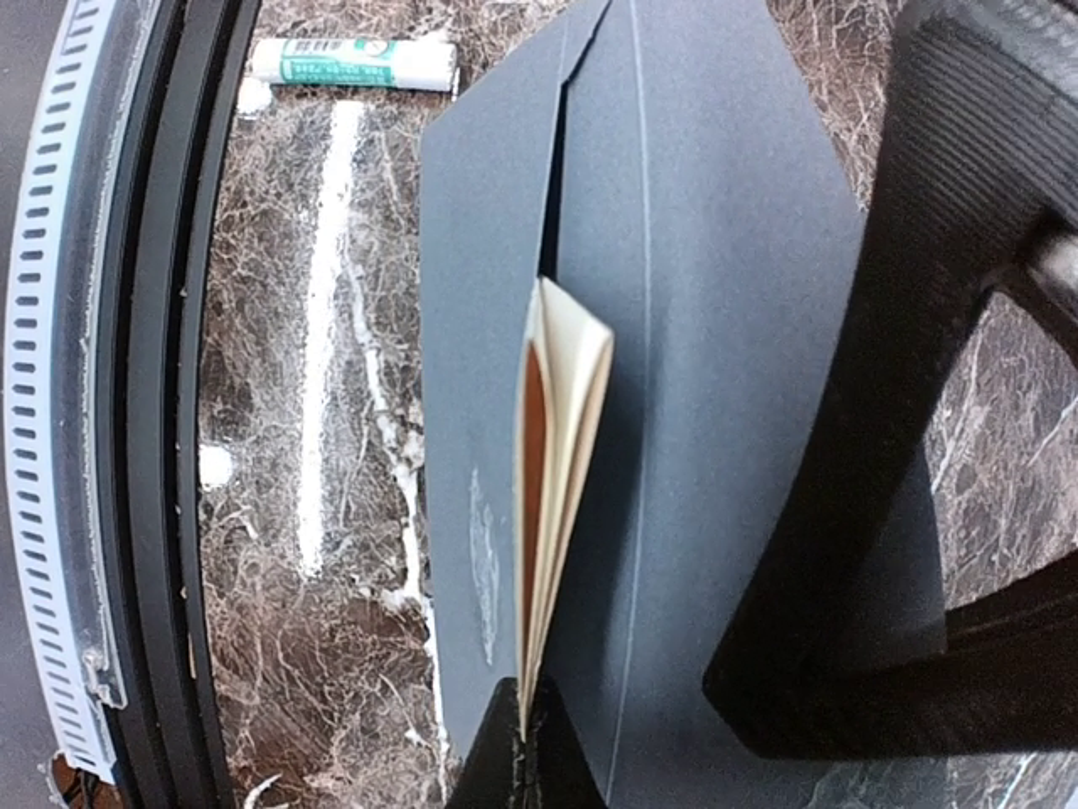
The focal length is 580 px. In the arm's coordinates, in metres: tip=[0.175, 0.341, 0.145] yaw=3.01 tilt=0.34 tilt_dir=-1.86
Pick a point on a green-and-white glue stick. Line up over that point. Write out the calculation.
Green-and-white glue stick: pixel (357, 63)
Spot straight below the gripper: (507, 500)
Error right in the picture: about -0.056 m
Error up in the picture: about 0.172 m
Picture right, in the arm's axes = (cos(yaw), sin(yaw)) = (cos(3.01), sin(3.01)) = (-0.991, 0.131)
Picture up, in the arm's axes = (-sin(yaw), cos(yaw)) = (-0.131, -0.991)
Move = error right * picture right + error up * picture up = -0.056 * (-0.991, 0.131) + 0.172 * (-0.131, -0.991) = (0.033, -0.178) m
Target = tip + move = (0.175, 0.341) + (0.033, -0.178) = (0.208, 0.163) m
Distance to move = sqrt(0.033^2 + (-0.178)^2) = 0.181 m
Already lined up (within 0.02 m)? 0.181 >= 0.02, so no
